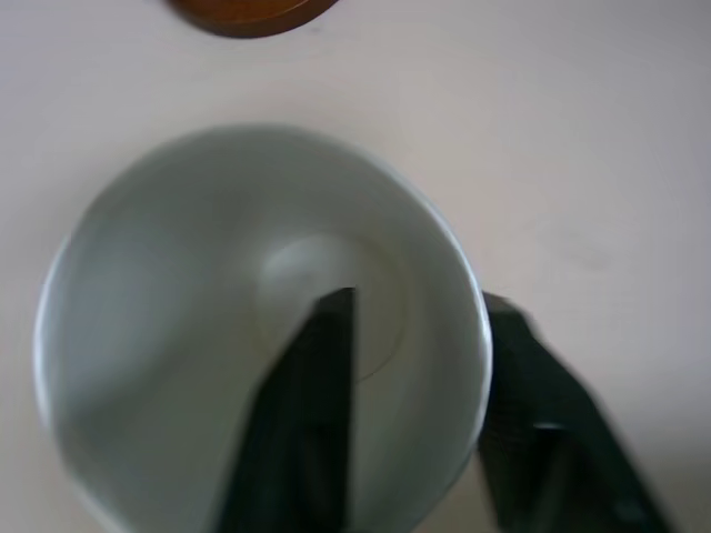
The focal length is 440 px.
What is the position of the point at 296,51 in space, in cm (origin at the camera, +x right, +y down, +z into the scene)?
(-2.4, -8.9, 17.8)

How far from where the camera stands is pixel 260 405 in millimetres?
64

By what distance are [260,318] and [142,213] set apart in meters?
0.064

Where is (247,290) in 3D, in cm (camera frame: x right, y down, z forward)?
(-3.2, 0.7, 13.0)

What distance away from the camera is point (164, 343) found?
0.093 m

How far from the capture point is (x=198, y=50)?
18.6 cm

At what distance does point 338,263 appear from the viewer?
13.2 cm

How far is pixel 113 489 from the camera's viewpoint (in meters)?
0.071

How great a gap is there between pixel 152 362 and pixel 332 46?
0.471ft

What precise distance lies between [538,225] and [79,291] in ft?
0.466

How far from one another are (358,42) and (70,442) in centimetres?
16.6

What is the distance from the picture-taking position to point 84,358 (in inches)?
3.04

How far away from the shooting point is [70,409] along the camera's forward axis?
0.074 metres

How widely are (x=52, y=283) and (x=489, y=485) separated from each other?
79 mm

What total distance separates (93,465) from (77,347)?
20 millimetres

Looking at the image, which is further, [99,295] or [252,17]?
[252,17]

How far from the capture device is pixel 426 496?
0.216ft

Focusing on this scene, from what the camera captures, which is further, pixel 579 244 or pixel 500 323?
pixel 579 244

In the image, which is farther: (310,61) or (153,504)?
(310,61)

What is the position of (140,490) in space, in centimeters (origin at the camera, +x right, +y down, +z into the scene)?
(-3.6, 3.8, 7.3)

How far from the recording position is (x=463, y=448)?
0.066 meters
